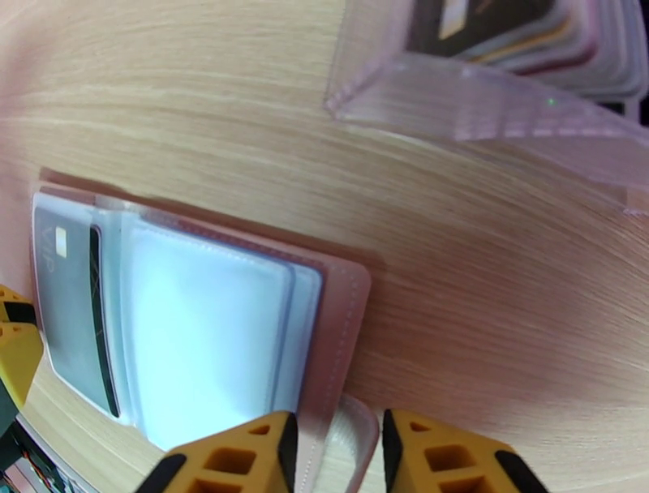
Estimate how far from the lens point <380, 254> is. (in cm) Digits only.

8.8

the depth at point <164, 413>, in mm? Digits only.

105

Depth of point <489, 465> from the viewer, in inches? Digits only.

2.2

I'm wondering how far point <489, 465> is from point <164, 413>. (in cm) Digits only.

10.9

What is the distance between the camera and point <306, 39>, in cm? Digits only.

8.0

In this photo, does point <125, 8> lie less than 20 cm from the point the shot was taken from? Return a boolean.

True

